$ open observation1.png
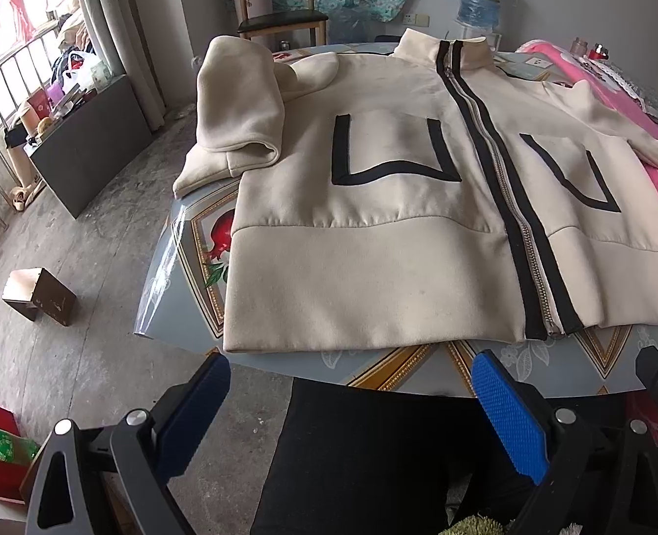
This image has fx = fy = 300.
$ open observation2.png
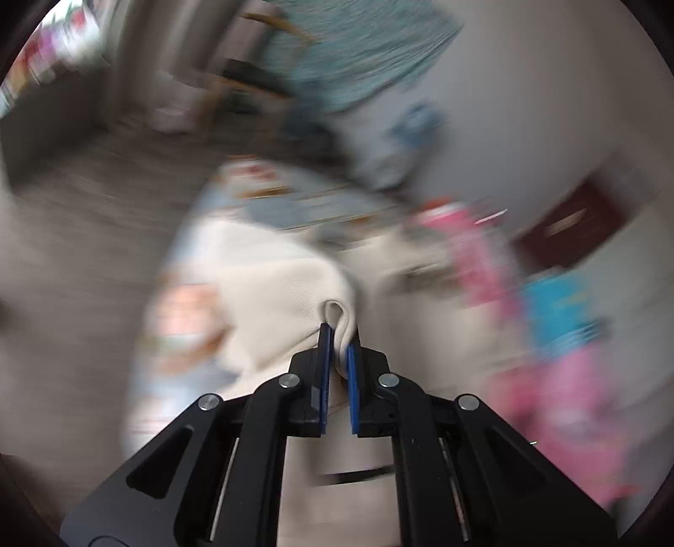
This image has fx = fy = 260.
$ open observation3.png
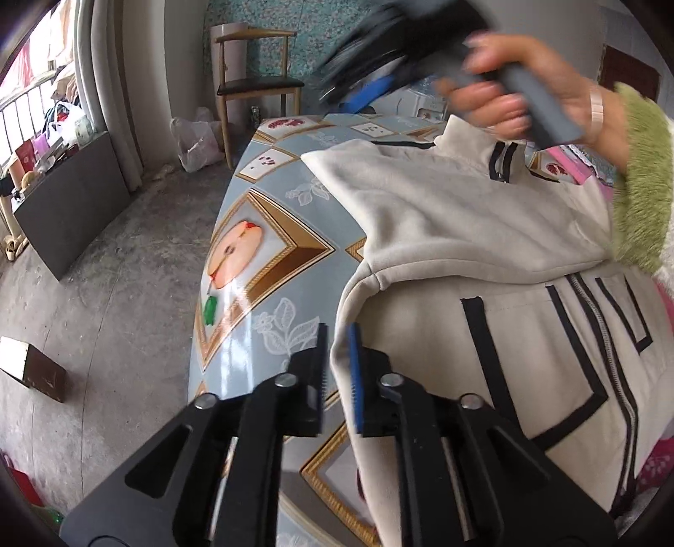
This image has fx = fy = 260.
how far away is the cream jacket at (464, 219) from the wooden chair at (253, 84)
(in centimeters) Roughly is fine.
Somewhere around 119 cm.

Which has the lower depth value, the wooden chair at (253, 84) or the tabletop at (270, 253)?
The tabletop is closer to the camera.

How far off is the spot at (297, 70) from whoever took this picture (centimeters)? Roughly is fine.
Roughly 135 cm.

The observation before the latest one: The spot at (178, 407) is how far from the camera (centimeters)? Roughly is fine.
Its depth is about 20 cm.

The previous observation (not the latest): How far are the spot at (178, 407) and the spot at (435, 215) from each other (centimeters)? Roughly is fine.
My estimate is 95 cm.

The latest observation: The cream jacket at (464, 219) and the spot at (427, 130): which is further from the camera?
That's the spot at (427, 130).

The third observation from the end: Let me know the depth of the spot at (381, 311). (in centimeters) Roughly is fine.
Estimated at 18 cm.

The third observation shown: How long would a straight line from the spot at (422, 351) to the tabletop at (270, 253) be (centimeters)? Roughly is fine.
That's roughly 13 cm.

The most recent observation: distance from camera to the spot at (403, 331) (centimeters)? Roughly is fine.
Its depth is about 15 cm.

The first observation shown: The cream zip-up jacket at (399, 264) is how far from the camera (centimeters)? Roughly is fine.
Roughly 19 cm from the viewpoint.

